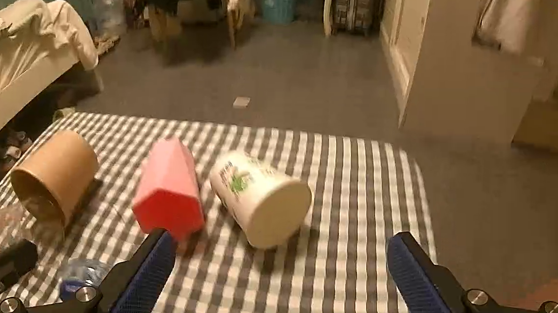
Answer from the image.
How long is the white paper cup seen at (x=270, y=202) in reality? Give it in inches.
3.7 inches.
Jaw opening for the white paper cup seen at (x=270, y=202)? Give it in inches.
2.3 inches.
I'd like the distance from the camera to the white paper cup seen at (x=270, y=202). Give it in inches.
9.4 inches.
How far does the brown paper cup seen at (x=51, y=180) lie from the point of view of this shot? Give it in inches.
9.2 inches.
